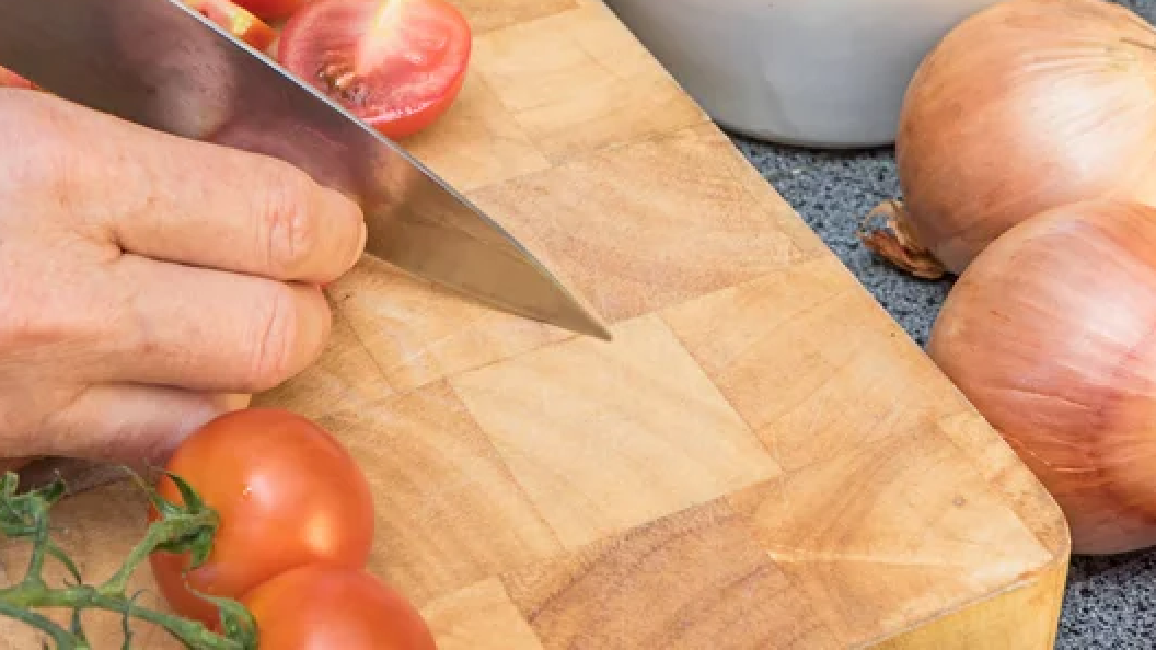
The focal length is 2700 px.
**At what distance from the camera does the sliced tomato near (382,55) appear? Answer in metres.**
0.685 metres

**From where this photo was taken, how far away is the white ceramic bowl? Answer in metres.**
0.715 metres

